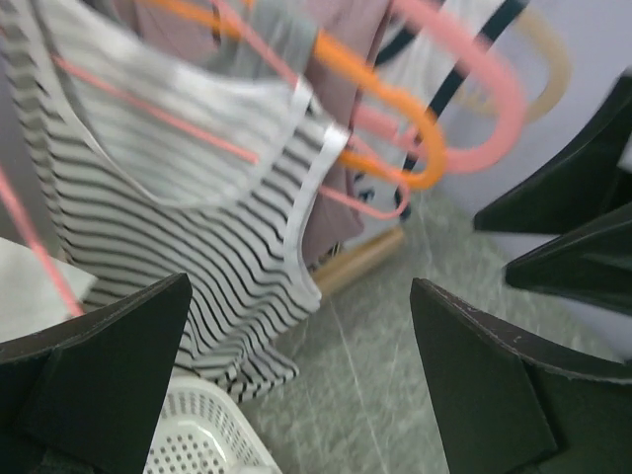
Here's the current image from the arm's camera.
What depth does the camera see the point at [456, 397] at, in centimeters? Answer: 10.1cm
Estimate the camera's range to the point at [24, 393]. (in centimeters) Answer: 6.6cm
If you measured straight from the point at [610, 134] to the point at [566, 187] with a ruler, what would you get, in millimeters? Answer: 35mm
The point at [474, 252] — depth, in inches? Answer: 30.1in
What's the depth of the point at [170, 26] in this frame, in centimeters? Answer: 26.6cm
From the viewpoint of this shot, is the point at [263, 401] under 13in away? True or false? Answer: false
